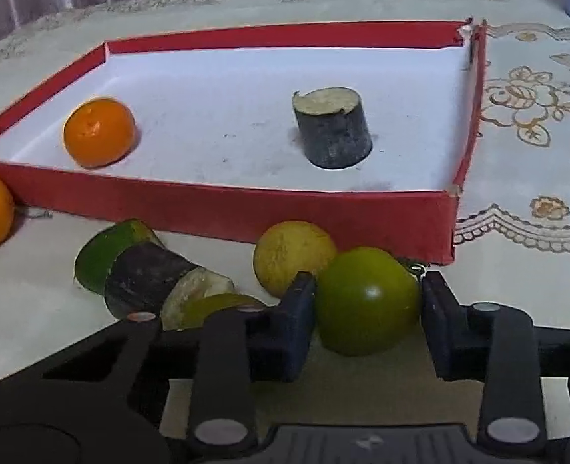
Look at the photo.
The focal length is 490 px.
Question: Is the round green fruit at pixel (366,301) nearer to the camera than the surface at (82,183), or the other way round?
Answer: the round green fruit at pixel (366,301)

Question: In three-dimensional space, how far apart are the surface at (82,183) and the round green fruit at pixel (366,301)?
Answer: ~161 millimeters

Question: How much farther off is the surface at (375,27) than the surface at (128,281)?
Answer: ~151 millimeters

